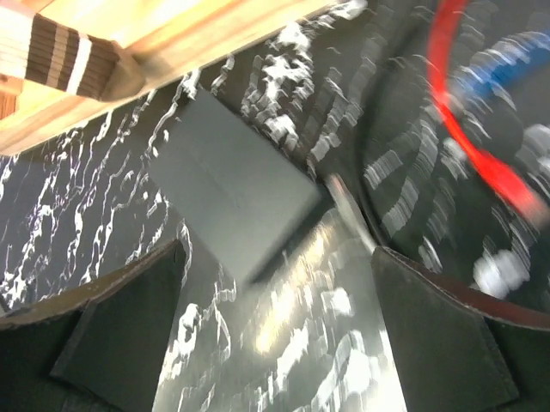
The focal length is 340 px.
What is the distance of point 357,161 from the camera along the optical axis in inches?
10.00

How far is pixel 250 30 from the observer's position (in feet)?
0.998

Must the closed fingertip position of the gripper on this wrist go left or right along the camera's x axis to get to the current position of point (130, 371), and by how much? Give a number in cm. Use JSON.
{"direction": "left", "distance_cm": 4.2}

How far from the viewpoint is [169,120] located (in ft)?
1.180

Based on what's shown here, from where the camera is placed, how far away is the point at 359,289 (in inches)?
9.53

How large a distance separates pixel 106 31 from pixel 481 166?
1.518 feet

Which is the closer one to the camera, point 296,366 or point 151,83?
point 296,366

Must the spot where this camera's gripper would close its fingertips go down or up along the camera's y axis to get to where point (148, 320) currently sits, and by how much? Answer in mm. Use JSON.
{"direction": "down", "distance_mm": 17}

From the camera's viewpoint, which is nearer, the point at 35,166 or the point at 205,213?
the point at 205,213

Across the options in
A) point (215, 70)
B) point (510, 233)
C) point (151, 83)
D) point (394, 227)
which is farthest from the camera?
point (151, 83)

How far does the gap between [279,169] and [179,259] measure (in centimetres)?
12.9

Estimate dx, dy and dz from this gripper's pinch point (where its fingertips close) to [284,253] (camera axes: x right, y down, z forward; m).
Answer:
(0.006, 0.016, 0.125)

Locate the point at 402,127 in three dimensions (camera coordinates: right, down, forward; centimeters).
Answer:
(8.9, -5.9, 24.2)

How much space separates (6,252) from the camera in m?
0.493

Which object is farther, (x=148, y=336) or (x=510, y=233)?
(x=510, y=233)

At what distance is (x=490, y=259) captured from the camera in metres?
0.206

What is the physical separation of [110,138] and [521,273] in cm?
42.5

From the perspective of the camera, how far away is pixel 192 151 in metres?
0.303

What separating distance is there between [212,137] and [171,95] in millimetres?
109

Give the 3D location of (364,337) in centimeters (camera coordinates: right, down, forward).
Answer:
(6.1, 9.0, 23.6)

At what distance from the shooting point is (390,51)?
25.3cm

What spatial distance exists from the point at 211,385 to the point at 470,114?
0.967ft

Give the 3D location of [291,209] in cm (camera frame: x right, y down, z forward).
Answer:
(1.0, -0.1, 24.7)

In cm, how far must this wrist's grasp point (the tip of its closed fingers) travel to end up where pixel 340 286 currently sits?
11.7

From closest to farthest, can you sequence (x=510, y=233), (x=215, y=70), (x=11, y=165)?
(x=510, y=233), (x=215, y=70), (x=11, y=165)

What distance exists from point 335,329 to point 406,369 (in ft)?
0.467

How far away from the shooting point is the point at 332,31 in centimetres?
27.9
